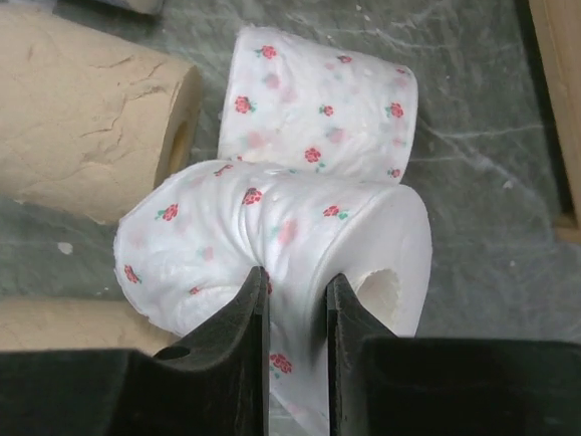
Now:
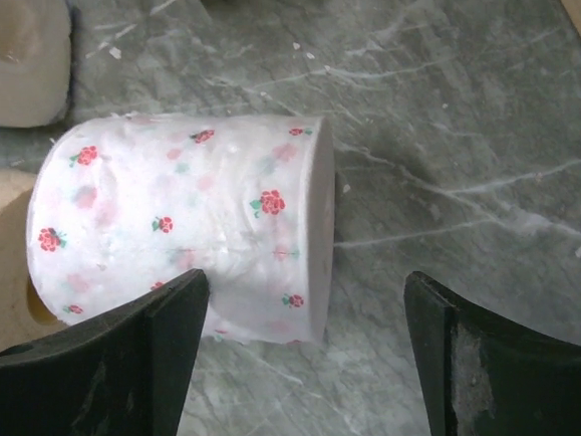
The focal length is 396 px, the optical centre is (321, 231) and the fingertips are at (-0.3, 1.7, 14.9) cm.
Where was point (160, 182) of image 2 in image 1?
[324, 83]
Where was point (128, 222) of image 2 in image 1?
[303, 104]
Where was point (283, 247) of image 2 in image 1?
[399, 138]
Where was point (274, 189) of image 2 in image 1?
[397, 103]
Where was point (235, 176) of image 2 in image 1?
[373, 89]
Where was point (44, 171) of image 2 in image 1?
[235, 56]
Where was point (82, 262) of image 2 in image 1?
[265, 125]
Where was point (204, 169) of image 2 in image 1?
[352, 81]
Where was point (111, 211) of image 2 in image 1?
[292, 94]
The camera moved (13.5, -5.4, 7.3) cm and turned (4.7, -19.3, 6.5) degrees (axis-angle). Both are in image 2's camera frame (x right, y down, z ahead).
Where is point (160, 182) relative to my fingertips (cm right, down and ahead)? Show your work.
In image 1: (324, 83)
Lens distortion: small
With the camera's turn undone = (324, 83) rotated by (-4.7, 19.3, -6.5) degrees = (445, 105)
Disparity in x = 445 - 160 = 285 px
Pixels from centre = 445 - 321 = 124 px
Depth = (focal length * move right - pixels from centre * move ahead) / disparity = (396 * 13.5 - 124 * 7.3) / 285 = (5346 - 905.2) / 285 = 4440.8 / 285 = 15.6 cm
Right of the camera = (x - centre x) * depth / focal length = (160 - 321) * 15.6 / 396 = -6.3 cm
Down from the camera = (y - centre y) * depth / focal length = (182 - 231) * 15.6 / 396 = -1.9 cm
From the fingertips = (right, down, depth) - fingertips = (-6.3, -1.9, 15.6) - (-0.3, 1.7, 14.9) = (-6.0, -3.6, 0.7) cm
Between the fingers? no
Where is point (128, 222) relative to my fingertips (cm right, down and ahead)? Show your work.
In image 1: (303, 104)
Lens distortion: small
With the camera's turn undone = (303, 104) rotated by (-4.7, 19.3, -6.5) degrees = (425, 130)
Disparity in x = 425 - 128 = 297 px
Pixels from centre = 425 - 321 = 104 px
Depth = (focal length * move right - pixels from centre * move ahead) / disparity = (396 * 13.5 - 104 * 7.3) / 297 = (5346 - 759.2) / 297 = 4586.8 / 297 = 15.4 cm
Right of the camera = (x - centre x) * depth / focal length = (128 - 321) * 15.4 / 396 = -7.5 cm
Down from the camera = (y - centre y) * depth / focal length = (222 - 231) * 15.4 / 396 = -0.3 cm
From the fingertips = (right, down, depth) - fingertips = (-7.5, -0.3, 15.4) - (-0.3, 1.7, 14.9) = (-7.2, -2.0, 0.5) cm
Between the fingers? no
